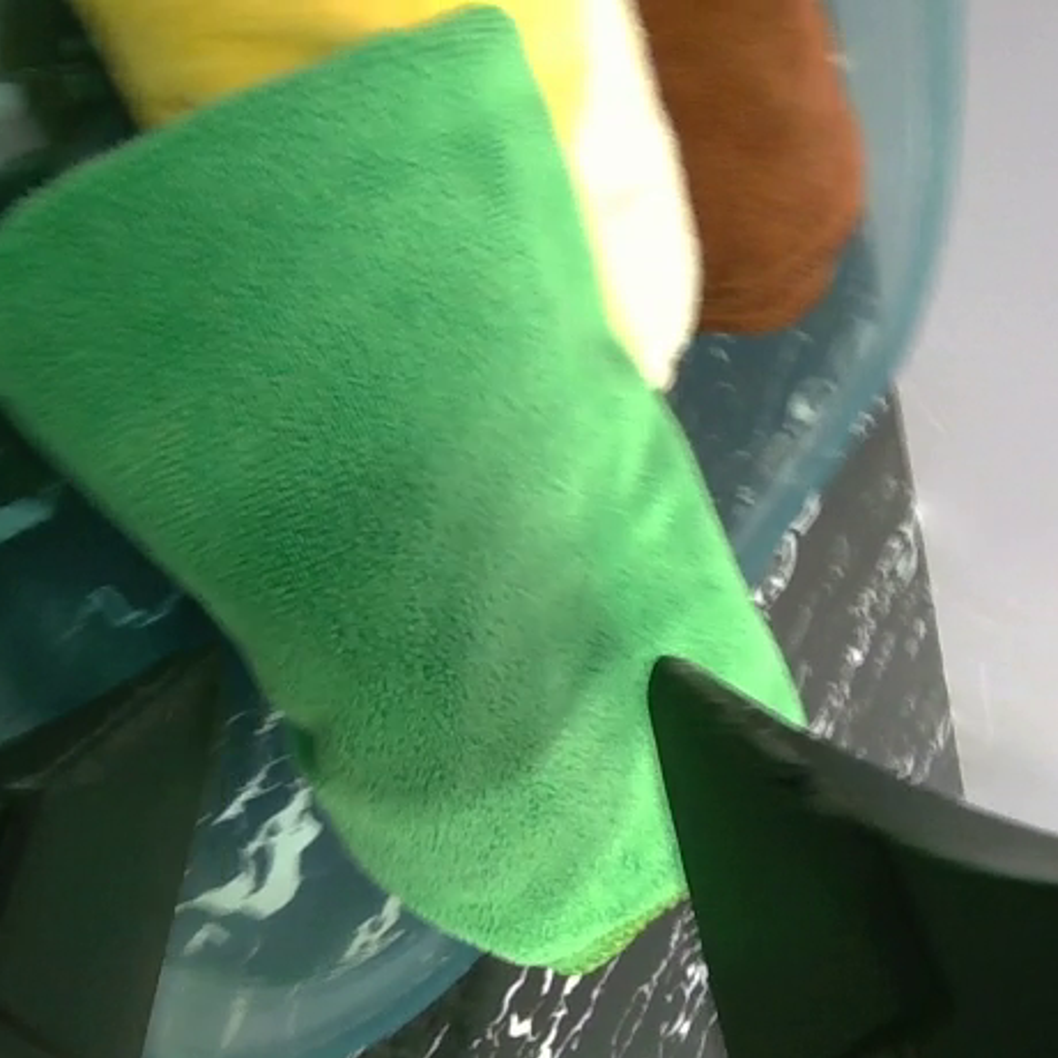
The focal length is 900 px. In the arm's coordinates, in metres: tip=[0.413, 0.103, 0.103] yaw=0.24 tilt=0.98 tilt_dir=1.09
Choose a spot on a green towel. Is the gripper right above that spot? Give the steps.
Green towel: at (300, 327)
Where the gripper would land: (433, 676)
Error right in the image ~ -0.024 m
Error up in the image ~ 0.055 m
Image right, in the arm's axes = (cos(yaw), sin(yaw)) = (cos(0.24), sin(0.24)) = (0.971, 0.238)
Image up, in the arm's axes = (-sin(yaw), cos(yaw)) = (-0.238, 0.971)
Move = error right * image right + error up * image up = -0.024 * (0.971, 0.238) + 0.055 * (-0.238, 0.971) = (-0.036, 0.048) m
New position = tip + move = (0.413, 0.103) + (-0.036, 0.048) = (0.377, 0.151) m
Distance to move = sqrt((-0.036)**2 + 0.048**2) = 0.060 m
Lined up (within 0.02 m)? 0.060 >= 0.02, so no
